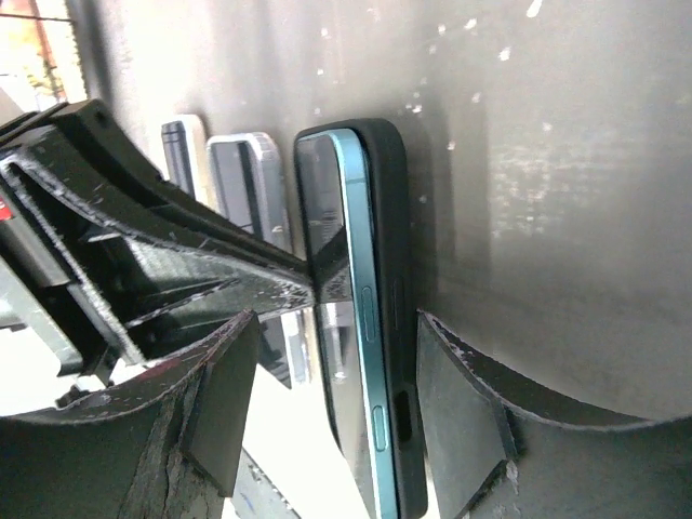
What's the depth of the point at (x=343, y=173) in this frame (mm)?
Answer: 127 mm, roughly.
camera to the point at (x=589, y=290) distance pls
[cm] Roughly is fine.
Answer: Approximately 10 cm.
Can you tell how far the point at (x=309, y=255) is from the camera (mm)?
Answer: The point at (x=309, y=255) sits about 175 mm away.
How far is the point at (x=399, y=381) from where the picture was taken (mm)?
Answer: The depth is 143 mm.
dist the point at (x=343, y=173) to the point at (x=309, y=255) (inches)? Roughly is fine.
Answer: 2 in
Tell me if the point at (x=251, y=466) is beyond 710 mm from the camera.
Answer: Nope
